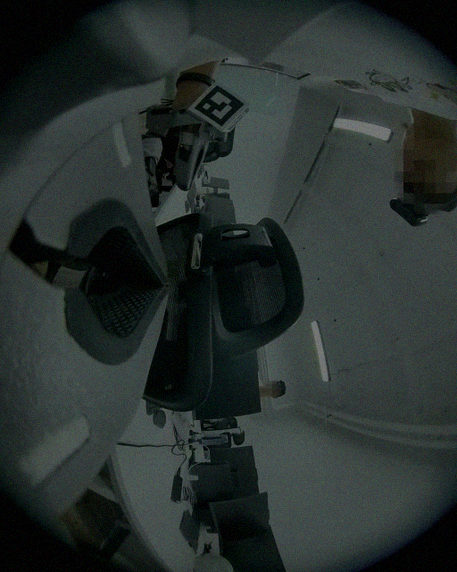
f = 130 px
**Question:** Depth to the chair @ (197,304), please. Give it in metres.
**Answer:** 0.21

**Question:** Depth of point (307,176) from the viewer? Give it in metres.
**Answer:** 2.65

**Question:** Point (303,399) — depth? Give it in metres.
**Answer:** 2.36

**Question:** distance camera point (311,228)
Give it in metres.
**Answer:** 3.01

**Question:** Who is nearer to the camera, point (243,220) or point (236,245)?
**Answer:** point (236,245)

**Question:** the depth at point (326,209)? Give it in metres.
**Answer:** 2.42

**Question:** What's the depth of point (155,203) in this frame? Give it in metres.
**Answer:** 0.97

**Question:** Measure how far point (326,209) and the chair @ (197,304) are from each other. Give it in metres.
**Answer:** 3.56

